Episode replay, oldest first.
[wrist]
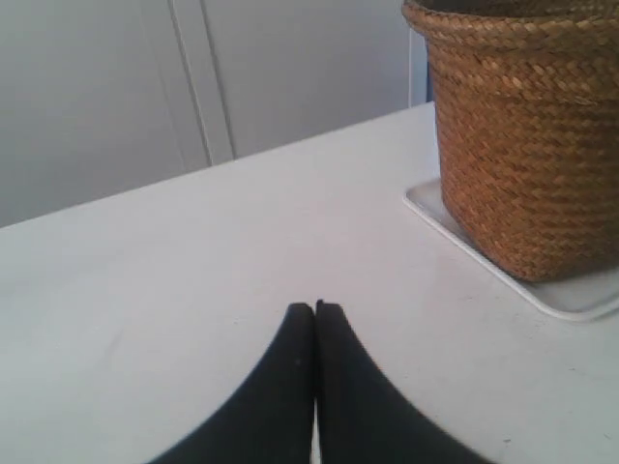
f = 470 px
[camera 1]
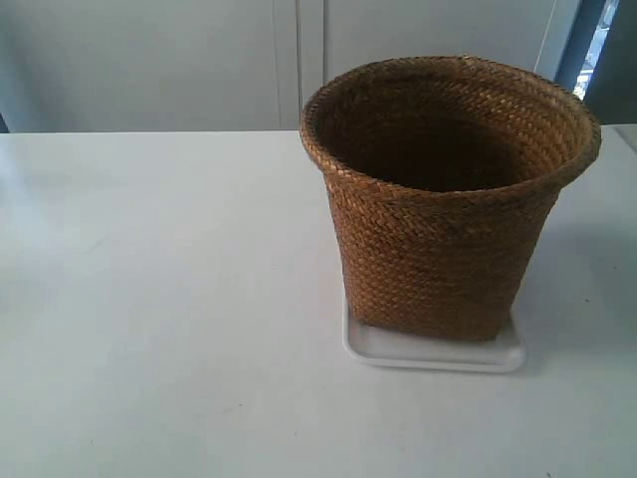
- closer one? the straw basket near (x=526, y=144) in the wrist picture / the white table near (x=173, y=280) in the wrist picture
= straw basket
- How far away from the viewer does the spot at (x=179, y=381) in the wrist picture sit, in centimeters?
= 37.6
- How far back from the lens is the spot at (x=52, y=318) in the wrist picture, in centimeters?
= 46.9
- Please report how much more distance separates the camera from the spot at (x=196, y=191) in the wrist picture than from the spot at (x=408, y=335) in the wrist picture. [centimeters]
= 30.1
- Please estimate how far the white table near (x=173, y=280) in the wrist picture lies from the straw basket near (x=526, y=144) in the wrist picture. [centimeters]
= 35.7
